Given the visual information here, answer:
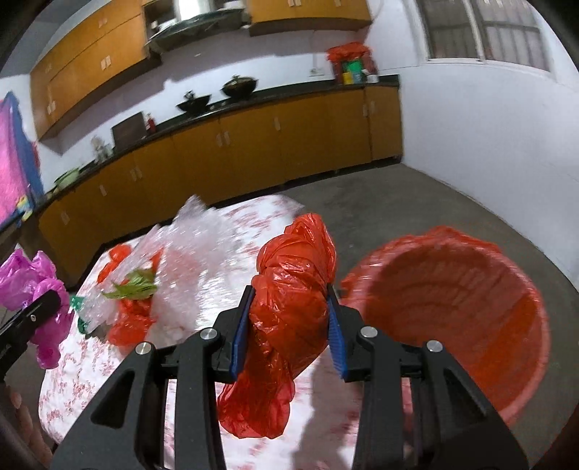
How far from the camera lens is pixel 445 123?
3.852 feet

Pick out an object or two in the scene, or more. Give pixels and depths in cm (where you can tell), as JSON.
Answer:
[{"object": "light green scrap", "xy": [134, 283]}, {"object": "crumpled red plastic bag", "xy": [293, 300], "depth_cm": 9.4}]

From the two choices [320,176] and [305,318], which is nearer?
[305,318]

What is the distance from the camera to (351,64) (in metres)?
1.581

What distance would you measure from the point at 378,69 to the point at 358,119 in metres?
0.733

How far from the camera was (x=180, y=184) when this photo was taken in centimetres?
156.0

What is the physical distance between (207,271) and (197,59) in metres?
2.175

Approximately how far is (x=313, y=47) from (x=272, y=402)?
8.078 ft

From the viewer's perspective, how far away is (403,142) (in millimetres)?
1759

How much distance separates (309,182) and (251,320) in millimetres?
1816

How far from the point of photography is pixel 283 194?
174.0 centimetres

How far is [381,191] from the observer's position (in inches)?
58.84

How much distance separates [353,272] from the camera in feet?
0.933

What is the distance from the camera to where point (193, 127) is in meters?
1.366

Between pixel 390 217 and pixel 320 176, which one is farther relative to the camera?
pixel 320 176

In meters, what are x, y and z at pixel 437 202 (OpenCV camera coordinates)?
(0.991, -0.217, 1.244)

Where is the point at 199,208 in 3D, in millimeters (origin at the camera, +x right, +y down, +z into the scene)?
(-136, -40, 318)

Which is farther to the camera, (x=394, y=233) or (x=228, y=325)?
(x=394, y=233)
